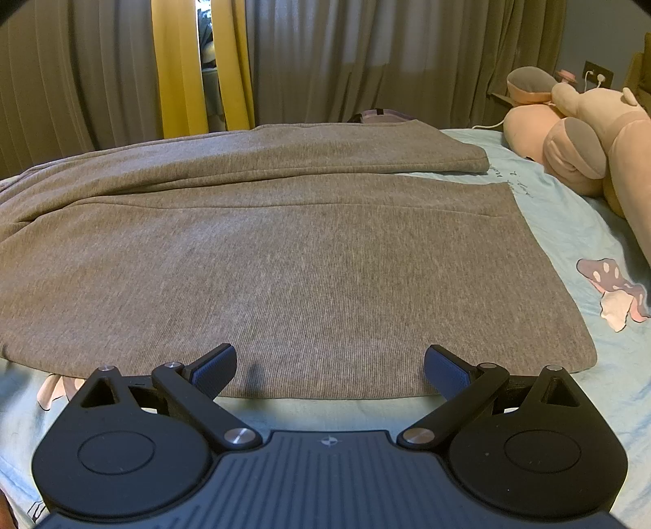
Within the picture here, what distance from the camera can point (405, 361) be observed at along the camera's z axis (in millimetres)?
188

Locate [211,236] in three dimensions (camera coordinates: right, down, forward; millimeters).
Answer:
(-111, -37, 268)

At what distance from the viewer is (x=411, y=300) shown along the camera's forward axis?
8.84 inches

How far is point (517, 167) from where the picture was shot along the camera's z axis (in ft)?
1.285

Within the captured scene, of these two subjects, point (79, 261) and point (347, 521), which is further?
point (79, 261)

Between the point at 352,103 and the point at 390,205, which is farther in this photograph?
the point at 352,103

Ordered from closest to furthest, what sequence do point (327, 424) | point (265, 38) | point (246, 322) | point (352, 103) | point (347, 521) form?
point (347, 521)
point (327, 424)
point (246, 322)
point (265, 38)
point (352, 103)

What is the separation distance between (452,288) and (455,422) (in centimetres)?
18.6

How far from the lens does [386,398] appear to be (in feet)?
0.561

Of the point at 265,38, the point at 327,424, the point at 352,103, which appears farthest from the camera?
the point at 352,103

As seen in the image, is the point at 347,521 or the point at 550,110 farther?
the point at 550,110

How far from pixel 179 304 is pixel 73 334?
0.110 m

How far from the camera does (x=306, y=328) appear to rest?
205 mm

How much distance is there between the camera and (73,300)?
0.692 ft

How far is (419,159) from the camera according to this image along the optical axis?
357 mm

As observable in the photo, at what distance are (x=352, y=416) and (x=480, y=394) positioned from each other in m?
0.108

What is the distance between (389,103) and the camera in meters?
1.107

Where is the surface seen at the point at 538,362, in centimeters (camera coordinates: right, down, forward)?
(15.5, 6.5, 18.3)

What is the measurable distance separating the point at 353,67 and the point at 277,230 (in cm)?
105.2

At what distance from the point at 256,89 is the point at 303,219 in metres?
1.046

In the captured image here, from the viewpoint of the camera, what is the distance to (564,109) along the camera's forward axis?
1.149 feet

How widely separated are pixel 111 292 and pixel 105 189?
171 mm

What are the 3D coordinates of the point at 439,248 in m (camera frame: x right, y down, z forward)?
(0.097, -0.024, 0.262)
